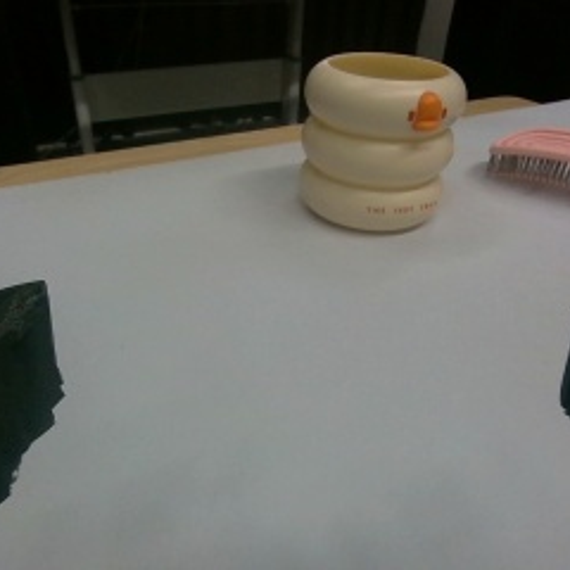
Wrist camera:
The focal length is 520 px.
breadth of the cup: 99 mm.
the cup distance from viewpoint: 313 mm.
